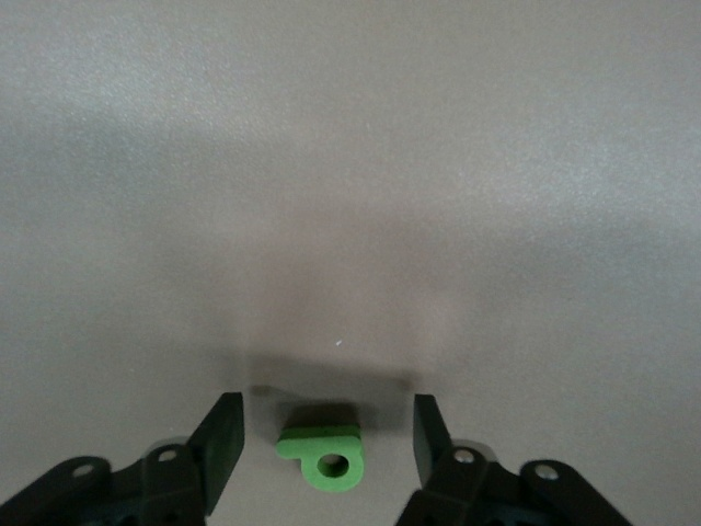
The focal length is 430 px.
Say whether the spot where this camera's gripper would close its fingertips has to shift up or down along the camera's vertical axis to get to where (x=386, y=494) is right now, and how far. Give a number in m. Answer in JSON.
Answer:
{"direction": "down", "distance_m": 0.028}

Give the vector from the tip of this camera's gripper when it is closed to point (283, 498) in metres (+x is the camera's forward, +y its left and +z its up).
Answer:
(0.005, 0.018, -0.030)

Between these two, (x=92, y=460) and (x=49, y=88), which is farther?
(x=49, y=88)

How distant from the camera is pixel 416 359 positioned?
15.6cm

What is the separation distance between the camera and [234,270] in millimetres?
151

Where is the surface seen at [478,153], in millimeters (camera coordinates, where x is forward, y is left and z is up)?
(142, -41, 38)

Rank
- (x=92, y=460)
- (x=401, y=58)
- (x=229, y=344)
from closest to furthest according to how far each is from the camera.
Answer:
1. (x=92, y=460)
2. (x=401, y=58)
3. (x=229, y=344)

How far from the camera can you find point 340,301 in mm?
152

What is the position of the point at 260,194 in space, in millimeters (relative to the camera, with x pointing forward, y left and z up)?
(145, 32, 25)

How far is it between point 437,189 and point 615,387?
10.1 centimetres

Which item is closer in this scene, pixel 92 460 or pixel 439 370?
pixel 92 460

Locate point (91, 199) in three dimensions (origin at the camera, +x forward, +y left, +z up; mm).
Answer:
(146, 91, 24)

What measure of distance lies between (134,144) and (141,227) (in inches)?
1.11

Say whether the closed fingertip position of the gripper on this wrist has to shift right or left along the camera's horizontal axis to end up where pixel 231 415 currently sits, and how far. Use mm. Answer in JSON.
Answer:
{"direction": "left", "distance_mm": 31}

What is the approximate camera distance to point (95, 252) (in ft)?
0.492

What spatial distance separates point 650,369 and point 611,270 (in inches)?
1.66

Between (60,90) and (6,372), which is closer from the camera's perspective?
(60,90)

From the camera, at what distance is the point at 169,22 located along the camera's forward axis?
13.5cm

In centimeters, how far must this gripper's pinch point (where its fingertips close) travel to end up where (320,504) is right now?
3.3

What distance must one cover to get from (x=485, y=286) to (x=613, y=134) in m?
0.065

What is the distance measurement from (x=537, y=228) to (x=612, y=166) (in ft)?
0.105

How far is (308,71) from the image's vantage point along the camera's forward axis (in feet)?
0.450

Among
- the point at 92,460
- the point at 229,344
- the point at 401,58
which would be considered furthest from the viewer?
the point at 229,344

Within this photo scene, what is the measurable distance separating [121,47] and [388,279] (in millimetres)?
117

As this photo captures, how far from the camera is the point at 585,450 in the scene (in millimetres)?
163

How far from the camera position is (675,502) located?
16.7cm

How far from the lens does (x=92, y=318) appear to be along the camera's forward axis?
0.155m
